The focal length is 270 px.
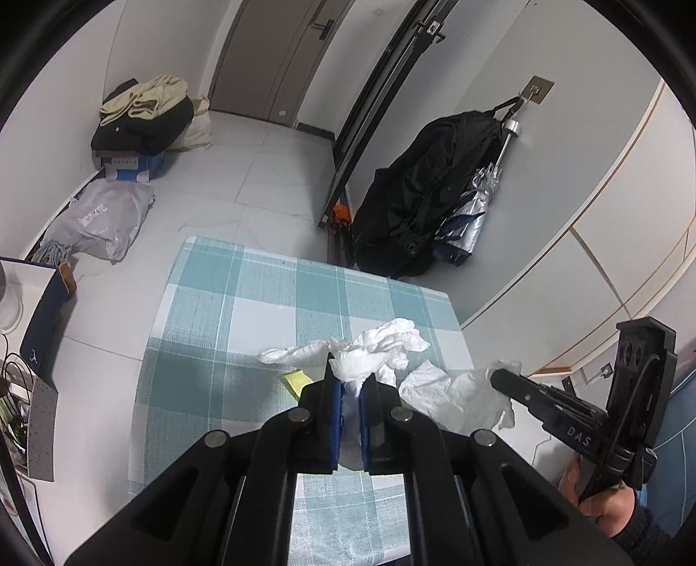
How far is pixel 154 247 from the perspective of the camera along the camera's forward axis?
730 millimetres

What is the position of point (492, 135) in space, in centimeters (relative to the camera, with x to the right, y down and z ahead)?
(28.6, -31.9, 40.0)

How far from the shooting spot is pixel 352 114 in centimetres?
173.8

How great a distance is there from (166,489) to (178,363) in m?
0.209

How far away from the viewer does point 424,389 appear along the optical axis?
221 millimetres

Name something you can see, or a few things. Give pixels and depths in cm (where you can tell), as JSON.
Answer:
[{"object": "blue box", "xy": [133, 167]}, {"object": "crumpled white tissue", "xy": [374, 348], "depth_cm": 11.9}, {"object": "grey bag", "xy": [99, 218]}, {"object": "teal checked table", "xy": [243, 313], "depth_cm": 28.1}]

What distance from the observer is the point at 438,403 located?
21.5 centimetres

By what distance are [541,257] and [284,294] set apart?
1.398 ft

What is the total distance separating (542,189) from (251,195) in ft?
3.743

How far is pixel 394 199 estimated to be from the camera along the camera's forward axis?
509mm

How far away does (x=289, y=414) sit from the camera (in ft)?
0.253

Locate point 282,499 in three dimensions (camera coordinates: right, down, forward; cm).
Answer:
(-1.5, 4.6, 4.6)

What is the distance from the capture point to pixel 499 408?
0.619ft

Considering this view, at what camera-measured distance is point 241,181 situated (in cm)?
116.3

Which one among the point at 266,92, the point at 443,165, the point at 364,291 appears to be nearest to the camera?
the point at 364,291

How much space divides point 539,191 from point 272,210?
103.7 centimetres

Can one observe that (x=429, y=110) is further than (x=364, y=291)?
Yes

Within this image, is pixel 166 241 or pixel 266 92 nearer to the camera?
pixel 166 241
